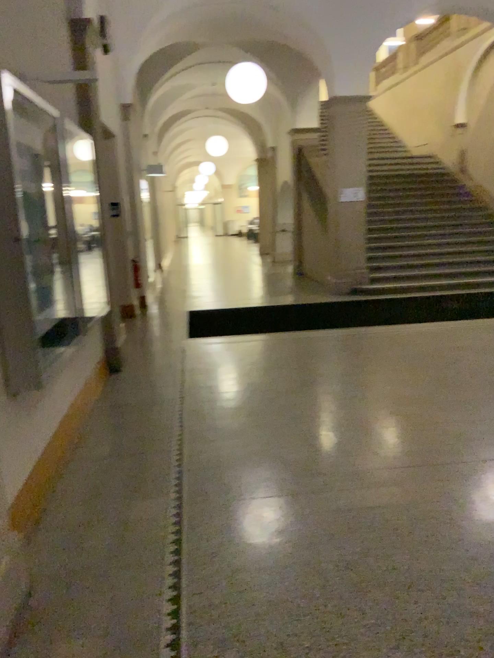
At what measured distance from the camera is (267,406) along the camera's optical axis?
171 inches

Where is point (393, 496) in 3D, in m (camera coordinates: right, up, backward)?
(0.79, -0.93, -2.93)

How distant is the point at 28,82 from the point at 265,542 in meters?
2.49

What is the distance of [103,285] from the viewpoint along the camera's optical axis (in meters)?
4.68

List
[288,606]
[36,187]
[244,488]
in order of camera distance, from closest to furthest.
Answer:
[288,606], [36,187], [244,488]

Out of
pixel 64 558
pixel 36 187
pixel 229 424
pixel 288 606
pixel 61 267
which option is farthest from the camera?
pixel 229 424

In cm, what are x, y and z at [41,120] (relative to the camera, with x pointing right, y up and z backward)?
(-109, 107, -291)

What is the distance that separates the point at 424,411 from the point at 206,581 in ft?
7.80

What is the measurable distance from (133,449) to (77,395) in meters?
0.62

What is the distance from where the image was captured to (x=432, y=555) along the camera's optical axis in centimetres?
243

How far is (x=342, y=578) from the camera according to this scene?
7.54 ft

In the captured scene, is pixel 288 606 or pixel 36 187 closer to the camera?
pixel 288 606

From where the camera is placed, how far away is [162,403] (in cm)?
447

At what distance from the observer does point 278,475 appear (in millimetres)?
3211

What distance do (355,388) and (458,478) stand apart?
165 centimetres

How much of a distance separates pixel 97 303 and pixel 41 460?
157 centimetres

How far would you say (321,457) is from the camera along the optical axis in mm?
3428

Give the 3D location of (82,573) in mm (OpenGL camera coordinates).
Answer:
(-715, -1100, -2398)

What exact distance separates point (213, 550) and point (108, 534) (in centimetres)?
55

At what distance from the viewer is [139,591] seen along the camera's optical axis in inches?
89.5

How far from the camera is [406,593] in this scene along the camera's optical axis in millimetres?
2193

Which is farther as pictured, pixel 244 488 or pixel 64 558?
pixel 244 488

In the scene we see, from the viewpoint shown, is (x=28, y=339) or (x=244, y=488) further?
(x=244, y=488)
